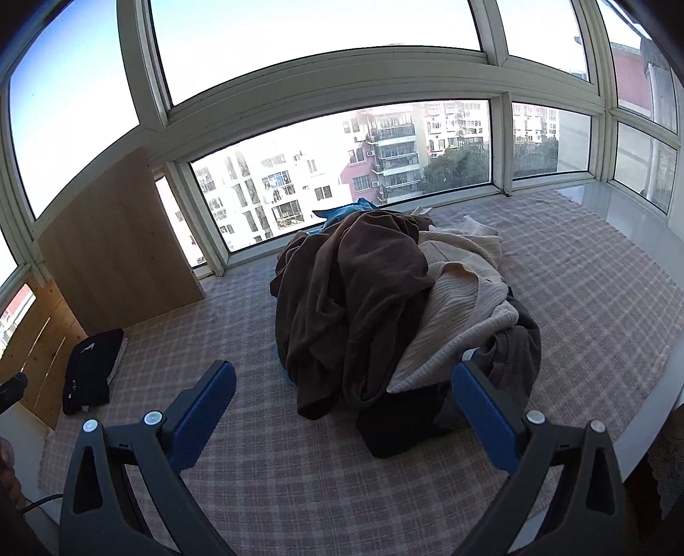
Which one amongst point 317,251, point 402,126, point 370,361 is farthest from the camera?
point 402,126

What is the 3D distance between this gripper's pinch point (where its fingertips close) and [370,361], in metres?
0.13

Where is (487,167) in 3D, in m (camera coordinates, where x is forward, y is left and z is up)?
(0.675, -0.469, 0.379)

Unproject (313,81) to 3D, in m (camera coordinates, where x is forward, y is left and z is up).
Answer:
(0.427, 0.056, 0.430)

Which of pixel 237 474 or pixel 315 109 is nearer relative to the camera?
pixel 237 474

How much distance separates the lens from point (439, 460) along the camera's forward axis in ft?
0.79

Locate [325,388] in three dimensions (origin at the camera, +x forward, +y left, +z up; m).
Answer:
(0.276, 0.016, -0.113)

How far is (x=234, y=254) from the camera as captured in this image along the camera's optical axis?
701 mm

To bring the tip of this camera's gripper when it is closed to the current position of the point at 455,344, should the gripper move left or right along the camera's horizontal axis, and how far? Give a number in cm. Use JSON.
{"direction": "right", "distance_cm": 10.4}

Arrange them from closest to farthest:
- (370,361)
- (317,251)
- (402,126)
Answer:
(370,361)
(317,251)
(402,126)

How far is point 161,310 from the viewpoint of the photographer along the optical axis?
0.60 metres

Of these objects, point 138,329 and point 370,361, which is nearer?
point 370,361

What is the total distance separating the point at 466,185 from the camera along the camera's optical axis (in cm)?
70.6

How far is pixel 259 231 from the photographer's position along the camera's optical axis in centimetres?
68.8

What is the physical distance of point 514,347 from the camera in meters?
0.20

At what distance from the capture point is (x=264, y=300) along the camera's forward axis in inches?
21.29

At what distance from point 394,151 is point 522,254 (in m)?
0.41

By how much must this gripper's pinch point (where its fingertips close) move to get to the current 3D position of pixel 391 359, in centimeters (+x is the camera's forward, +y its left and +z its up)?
(12.2, -5.0, -3.6)

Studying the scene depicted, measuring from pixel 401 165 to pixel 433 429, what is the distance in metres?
0.63

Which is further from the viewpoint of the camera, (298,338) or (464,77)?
(464,77)

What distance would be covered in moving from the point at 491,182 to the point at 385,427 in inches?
31.70

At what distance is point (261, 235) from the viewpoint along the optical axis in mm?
697

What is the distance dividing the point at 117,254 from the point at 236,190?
369 mm

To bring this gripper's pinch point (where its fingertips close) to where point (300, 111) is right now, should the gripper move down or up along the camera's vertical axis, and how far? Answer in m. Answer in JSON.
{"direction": "up", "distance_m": 0.416}

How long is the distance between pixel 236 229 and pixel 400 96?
546mm

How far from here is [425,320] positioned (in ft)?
0.86

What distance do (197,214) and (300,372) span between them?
1.655 ft
